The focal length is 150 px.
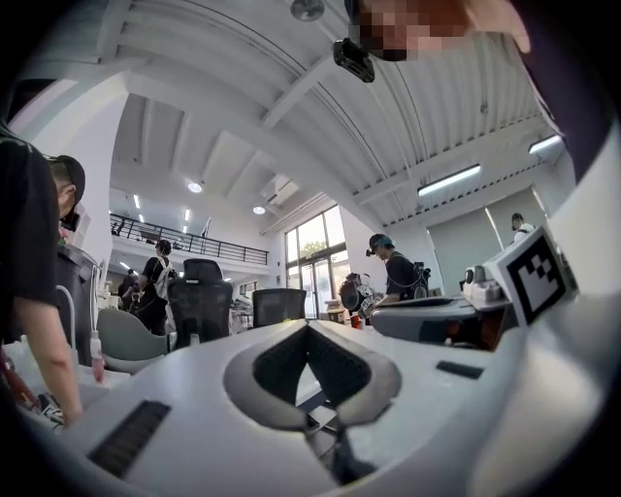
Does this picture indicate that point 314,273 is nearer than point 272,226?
Yes

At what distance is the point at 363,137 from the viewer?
1.433 meters

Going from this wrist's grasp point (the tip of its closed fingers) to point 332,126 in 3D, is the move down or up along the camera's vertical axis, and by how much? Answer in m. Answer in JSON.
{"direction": "up", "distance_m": 1.391}

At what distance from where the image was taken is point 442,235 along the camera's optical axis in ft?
9.641

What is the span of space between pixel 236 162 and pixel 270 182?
4.707ft

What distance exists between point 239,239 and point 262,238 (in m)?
1.210

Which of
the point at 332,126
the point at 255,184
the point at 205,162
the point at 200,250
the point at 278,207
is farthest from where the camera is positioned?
the point at 278,207

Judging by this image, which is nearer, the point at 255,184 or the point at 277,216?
the point at 255,184

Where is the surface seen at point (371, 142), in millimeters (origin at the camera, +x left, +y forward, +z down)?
(-763, 1500, -1327)

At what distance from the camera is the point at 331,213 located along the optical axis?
18.197 ft

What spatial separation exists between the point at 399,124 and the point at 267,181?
517.0 centimetres

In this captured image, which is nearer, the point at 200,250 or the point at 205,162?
the point at 205,162

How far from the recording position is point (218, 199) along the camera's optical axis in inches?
216.52

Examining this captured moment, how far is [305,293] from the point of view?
127.9 cm

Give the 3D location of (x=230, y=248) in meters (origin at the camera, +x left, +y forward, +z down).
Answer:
(3.405, 5.852, 0.000)

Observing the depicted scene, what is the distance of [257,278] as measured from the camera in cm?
729.6

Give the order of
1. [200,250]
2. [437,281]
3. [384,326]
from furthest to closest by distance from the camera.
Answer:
[200,250], [437,281], [384,326]

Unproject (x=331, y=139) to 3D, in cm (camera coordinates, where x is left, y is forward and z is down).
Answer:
(-25.5, 147.0, -128.7)

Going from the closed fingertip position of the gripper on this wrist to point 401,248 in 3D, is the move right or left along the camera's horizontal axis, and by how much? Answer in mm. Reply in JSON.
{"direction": "right", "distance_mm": 2409}

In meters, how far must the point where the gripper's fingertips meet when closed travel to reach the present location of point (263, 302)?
1.171

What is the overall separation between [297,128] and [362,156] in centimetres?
93.3

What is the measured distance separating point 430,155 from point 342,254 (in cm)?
378.4

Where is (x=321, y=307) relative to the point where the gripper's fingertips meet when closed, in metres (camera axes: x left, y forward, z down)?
(-0.423, 4.907, 2.036)

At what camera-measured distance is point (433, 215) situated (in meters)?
3.012

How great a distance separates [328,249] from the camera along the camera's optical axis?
5.304m

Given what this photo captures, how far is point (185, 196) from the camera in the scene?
4.515 metres

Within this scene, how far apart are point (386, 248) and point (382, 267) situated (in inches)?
109.50
